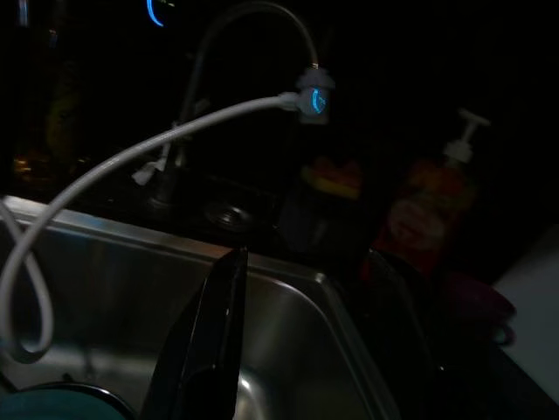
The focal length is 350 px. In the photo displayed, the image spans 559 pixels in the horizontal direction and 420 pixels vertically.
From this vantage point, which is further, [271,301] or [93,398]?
[271,301]

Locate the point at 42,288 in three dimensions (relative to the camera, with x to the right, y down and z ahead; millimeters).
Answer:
(-280, 100, 414)

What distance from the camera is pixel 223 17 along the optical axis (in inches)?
16.36

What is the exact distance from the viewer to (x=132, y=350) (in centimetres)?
50.4

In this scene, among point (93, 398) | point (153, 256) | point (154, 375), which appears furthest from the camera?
point (153, 256)

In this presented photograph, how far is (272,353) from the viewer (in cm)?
53.1

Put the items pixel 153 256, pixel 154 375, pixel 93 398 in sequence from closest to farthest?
pixel 154 375
pixel 93 398
pixel 153 256

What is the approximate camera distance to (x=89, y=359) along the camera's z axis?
0.49 m

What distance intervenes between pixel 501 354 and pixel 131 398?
51.3 cm

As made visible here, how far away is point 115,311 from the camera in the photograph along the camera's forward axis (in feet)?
1.58

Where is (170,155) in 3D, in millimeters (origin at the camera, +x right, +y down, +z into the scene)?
(-138, -62, 450)

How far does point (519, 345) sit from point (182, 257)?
482 mm

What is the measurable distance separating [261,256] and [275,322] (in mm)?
100

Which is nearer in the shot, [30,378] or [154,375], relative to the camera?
[154,375]

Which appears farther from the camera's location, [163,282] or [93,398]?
[163,282]

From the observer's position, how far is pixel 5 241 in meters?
0.41

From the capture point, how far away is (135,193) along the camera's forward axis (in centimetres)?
51.9

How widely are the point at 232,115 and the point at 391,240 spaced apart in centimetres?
28.6

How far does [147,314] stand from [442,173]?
44.9 centimetres

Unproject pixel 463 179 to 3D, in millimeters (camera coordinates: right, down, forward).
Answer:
(245, -32, 461)

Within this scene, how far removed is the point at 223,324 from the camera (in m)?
0.07

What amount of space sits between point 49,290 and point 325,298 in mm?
369

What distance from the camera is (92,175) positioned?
0.34 m
